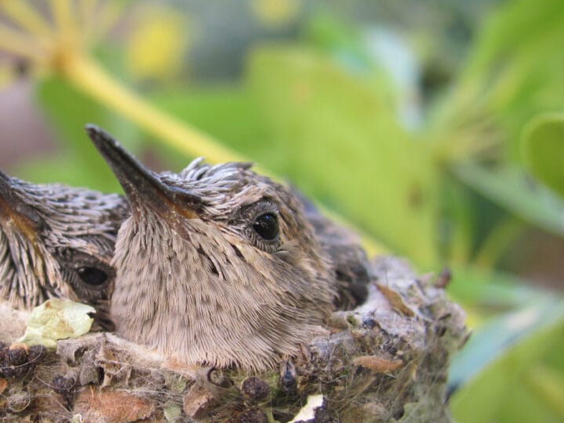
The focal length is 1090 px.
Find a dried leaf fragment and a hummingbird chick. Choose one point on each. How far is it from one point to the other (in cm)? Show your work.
Dried leaf fragment: at (111, 409), depth ≈ 8.0 cm
Hummingbird chick: at (214, 265), depth ≈ 8.4 cm
Gap in the image plane ≈ 1.3 cm
Depth gap = 8.4 − 8.0 = 0.4 cm
Total distance = √(gap in the image plane² + depth gap²) = √(1.3² + 0.4²) = 1.4 cm
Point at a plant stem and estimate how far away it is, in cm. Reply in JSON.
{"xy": [164, 122], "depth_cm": 12.8}
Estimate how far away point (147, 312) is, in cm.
8.5
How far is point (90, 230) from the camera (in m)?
0.09
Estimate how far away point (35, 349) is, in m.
0.08
